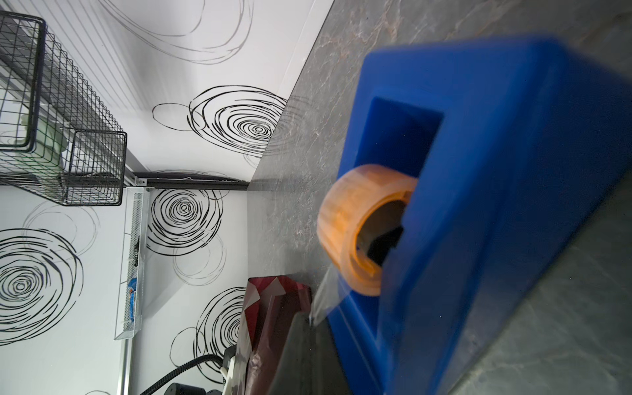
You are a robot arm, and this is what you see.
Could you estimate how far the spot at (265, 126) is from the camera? Maybe 22.7 in.
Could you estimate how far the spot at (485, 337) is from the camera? Maybe 3.8 in.
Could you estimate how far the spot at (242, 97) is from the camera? Maybe 18.6 in.
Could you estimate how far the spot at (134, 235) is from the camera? Maybe 29.6 in.
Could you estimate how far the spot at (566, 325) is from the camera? Maybe 3.1 in.
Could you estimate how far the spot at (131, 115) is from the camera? Maybe 20.3 in.
